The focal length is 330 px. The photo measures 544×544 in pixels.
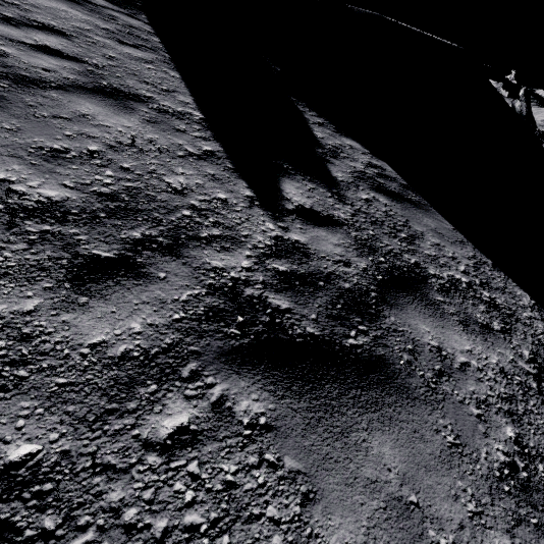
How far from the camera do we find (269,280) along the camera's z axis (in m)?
2.57

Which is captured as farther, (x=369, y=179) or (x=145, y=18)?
(x=145, y=18)

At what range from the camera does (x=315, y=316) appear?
249 centimetres

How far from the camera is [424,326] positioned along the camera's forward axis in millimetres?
2968

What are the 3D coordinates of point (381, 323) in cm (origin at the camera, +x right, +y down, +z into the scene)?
(92, 43, 275)

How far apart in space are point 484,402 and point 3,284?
3.28 metres

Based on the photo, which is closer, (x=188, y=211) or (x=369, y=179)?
(x=188, y=211)

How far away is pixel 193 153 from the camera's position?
3.69 m

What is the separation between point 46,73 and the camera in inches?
148

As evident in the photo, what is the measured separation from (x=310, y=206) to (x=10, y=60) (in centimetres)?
379

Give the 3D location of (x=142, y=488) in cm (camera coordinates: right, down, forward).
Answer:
(-52, 87, 133)

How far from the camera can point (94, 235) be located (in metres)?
2.22

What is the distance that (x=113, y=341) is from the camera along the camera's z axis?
1.72m

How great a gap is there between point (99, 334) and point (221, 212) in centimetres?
163

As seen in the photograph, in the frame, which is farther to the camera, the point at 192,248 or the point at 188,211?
the point at 188,211

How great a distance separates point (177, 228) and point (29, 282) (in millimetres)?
1086

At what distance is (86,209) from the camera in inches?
93.6

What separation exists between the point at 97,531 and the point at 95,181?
236cm

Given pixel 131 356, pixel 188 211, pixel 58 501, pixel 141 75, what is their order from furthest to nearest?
pixel 141 75
pixel 188 211
pixel 131 356
pixel 58 501

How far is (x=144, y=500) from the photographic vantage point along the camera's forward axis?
131 cm

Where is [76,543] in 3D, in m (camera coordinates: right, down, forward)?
(-0.68, 0.94, 1.16)

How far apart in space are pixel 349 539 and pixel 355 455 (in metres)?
0.38

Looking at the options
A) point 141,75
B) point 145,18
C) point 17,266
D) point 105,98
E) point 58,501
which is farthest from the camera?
point 145,18
